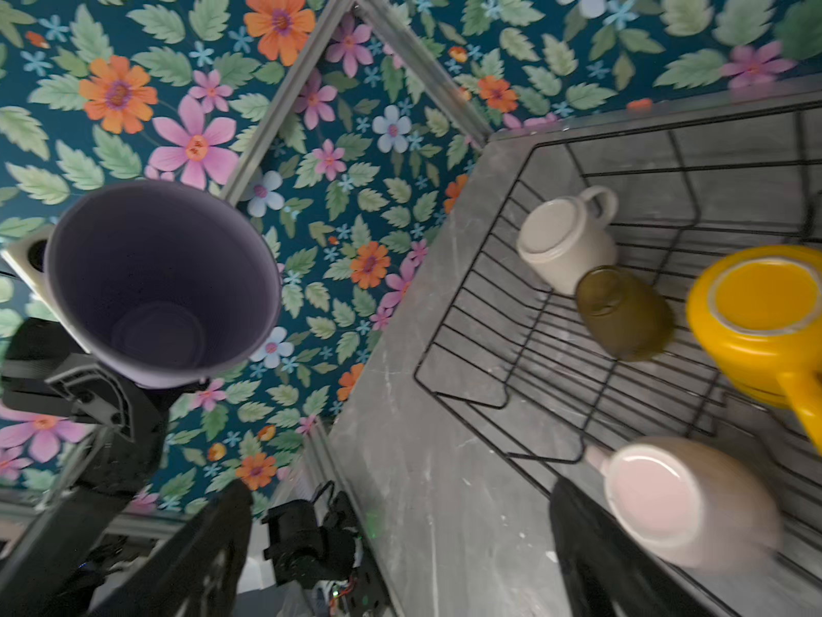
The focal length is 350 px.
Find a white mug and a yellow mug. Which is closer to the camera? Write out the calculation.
White mug: pixel (566, 245), depth ≈ 36.4 cm
Yellow mug: pixel (779, 301), depth ≈ 20.7 cm
Comparison: 20.7 < 36.4
Closer to the camera: yellow mug
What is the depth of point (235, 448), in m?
0.760
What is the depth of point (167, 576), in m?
0.068
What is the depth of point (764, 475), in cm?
26.4
